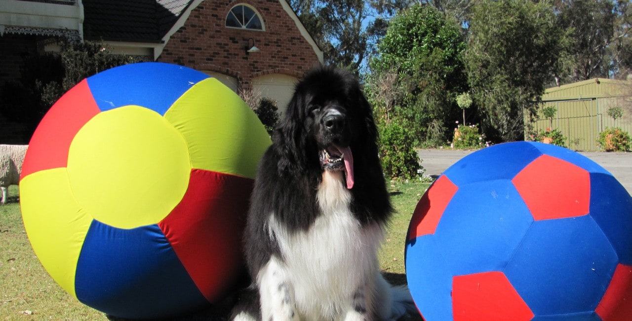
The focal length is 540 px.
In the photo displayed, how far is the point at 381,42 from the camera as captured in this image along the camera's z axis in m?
28.3

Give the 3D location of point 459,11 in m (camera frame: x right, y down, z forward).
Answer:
(12.04, -12.56, 45.25)

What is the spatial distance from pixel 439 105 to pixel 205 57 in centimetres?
1108

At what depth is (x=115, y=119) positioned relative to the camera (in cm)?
366

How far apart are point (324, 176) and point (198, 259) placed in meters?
1.05

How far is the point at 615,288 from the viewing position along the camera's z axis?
113 inches

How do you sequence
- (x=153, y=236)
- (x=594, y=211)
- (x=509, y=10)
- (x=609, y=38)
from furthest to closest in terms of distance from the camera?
(x=609, y=38) > (x=509, y=10) > (x=153, y=236) > (x=594, y=211)

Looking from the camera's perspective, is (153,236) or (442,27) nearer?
(153,236)

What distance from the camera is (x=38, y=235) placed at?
3.74 meters

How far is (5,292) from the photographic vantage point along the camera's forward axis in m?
4.95

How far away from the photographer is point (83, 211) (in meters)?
3.52

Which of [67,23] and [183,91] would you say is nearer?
[183,91]

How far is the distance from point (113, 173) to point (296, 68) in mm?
19980

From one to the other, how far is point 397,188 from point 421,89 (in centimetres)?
1534

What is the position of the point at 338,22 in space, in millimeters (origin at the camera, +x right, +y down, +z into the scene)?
(1870, -11511, 44875)

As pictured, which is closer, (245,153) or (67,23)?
(245,153)

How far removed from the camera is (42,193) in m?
3.67

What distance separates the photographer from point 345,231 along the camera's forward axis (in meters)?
3.45

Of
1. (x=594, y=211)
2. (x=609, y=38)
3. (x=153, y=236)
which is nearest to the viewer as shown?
(x=594, y=211)

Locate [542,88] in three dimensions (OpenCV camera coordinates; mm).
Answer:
(10632, -3386, 25312)

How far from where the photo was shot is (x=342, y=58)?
47.0 meters

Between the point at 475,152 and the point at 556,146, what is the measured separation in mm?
516

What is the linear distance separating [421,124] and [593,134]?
29.3 ft
